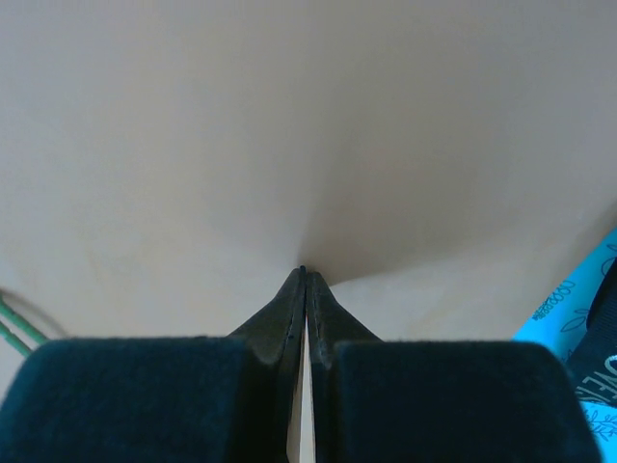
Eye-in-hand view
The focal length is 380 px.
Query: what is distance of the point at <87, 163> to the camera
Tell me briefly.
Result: The point at <87, 163> lies at roughly 15.1 cm from the camera.
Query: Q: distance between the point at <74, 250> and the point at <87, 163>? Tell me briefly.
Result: The point at <74, 250> and the point at <87, 163> are 5.0 cm apart.
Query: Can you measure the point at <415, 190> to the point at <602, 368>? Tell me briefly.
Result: Straight-line distance, the point at <415, 190> to the point at <602, 368>: 8.8 cm.
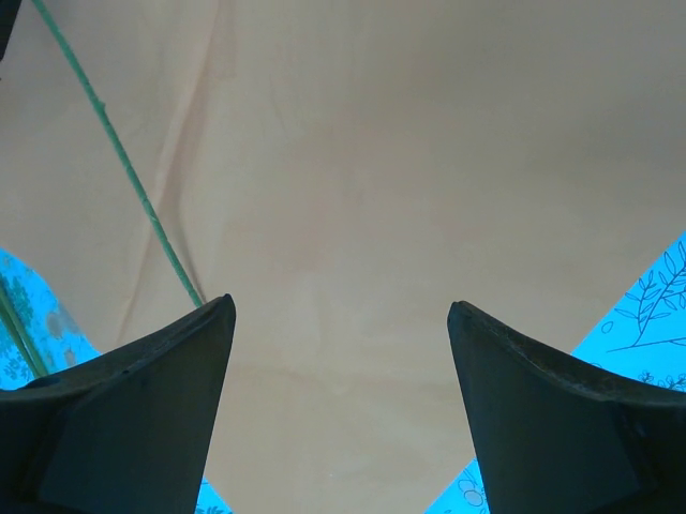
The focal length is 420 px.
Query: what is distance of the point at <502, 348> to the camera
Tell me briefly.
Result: The point at <502, 348> lies at roughly 9.9 cm from the camera.
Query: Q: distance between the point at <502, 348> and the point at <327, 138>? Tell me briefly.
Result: The point at <502, 348> and the point at <327, 138> are 17.4 cm apart.
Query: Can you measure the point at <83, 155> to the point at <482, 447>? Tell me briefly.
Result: Straight-line distance, the point at <83, 155> to the point at <482, 447>: 37.8 cm.
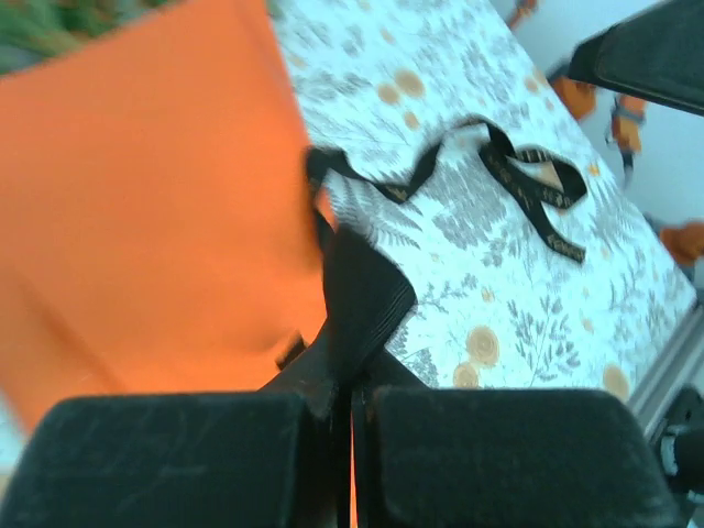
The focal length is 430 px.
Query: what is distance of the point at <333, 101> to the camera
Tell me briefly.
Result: The point at <333, 101> lies at roughly 43.5 cm from the camera.
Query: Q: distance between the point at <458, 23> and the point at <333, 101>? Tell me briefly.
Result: The point at <458, 23> and the point at <333, 101> are 27.5 cm apart.
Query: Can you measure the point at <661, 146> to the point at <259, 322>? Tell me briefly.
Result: Straight-line distance, the point at <661, 146> to the point at <259, 322>: 64.4 cm.
